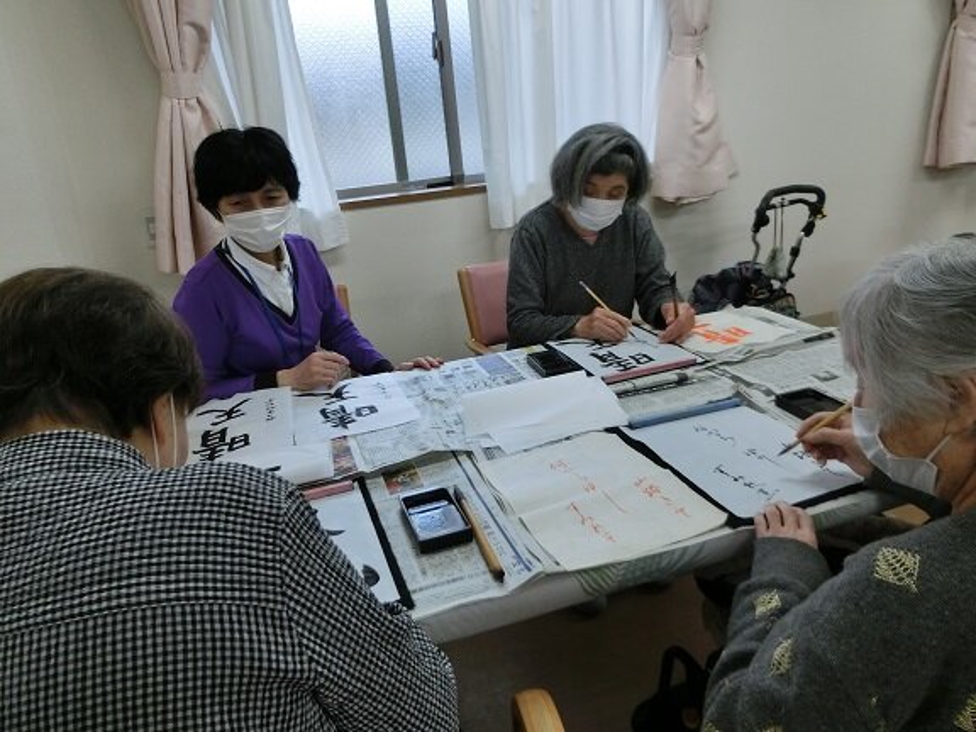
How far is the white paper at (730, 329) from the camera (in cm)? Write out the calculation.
Endpoints: (688, 349), (791, 328)
Actual size ≈ 26.6 cm
Size in the image = √((791 - 688)² + (349 - 328)²) = 105 px
Focal length ≈ 700 px
Distance = focal length × actual size / size in the image = 700 × 26.6 / 105 = 177.3 cm
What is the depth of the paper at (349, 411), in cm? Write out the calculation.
Endpoints: (294, 427), (416, 406)
Actual size ≈ 26.4 cm
Size in the image = √((416 - 294)² + (427 - 406)²) = 124 px
Distance = focal length × actual size / size in the image = 700 × 26.4 / 124 = 149.0 cm
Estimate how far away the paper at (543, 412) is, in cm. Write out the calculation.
Endpoints: (465, 433), (616, 395)
Actual size ≈ 30.9 cm
Size in the image = √((616 - 465)² + (433 - 395)²) = 156 px
Distance = focal length × actual size / size in the image = 700 × 30.9 / 156 = 138.7 cm
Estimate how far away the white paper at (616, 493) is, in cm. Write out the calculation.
Endpoints: (478, 455), (725, 519)
Actual size ≈ 39.1 cm
Size in the image = √((725 - 478)² + (519 - 455)²) = 255 px
Distance = focal length × actual size / size in the image = 700 × 39.1 / 255 = 107.3 cm
